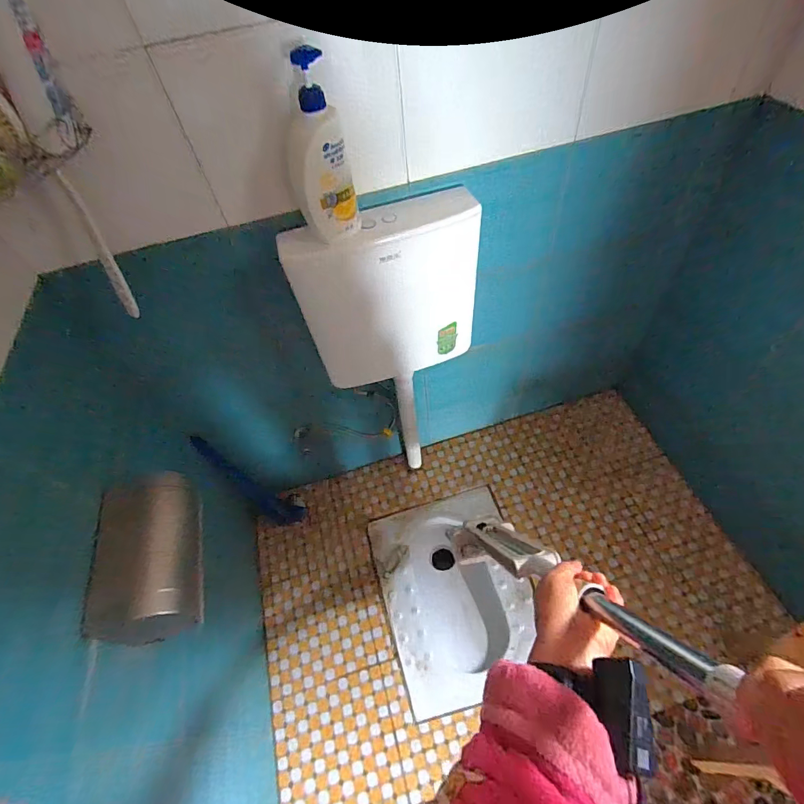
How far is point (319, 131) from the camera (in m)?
0.60
